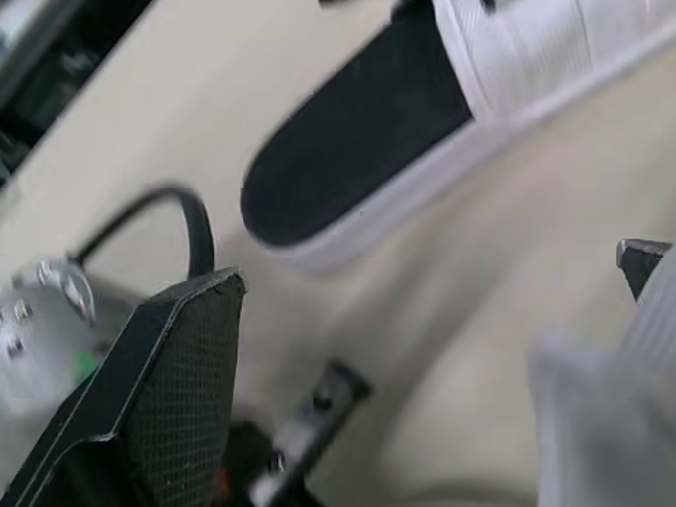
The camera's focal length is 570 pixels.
1. Check which of point <316, 181> and point <21, 37> is farther from the camera.
That's point <21, 37>.
2. Work out how far point <520, 41> is from the camera's viewpoint. [cm]
Around 18.6 centimeters.
3. Which is nearer to the camera, would you say: point <436, 370> or point <276, 213>?
Closer: point <436, 370>
4. Judging from the image, how far is point <21, 37> from point <316, 181> (cm)?
110.0 centimeters
5. Judging by depth only, is point <469, 258> nearer to the viewer than point <128, 445>?
no
6. Estimate, in the real 3D scene, the distance from point <469, 258> to point <276, 213>. [cm]
Straight line: 9.2 centimeters.
7. Not the pixel distance, the real one: how far is point <436, 370> from point <128, 445> (cm)?
That's roughly 14.5 centimeters.
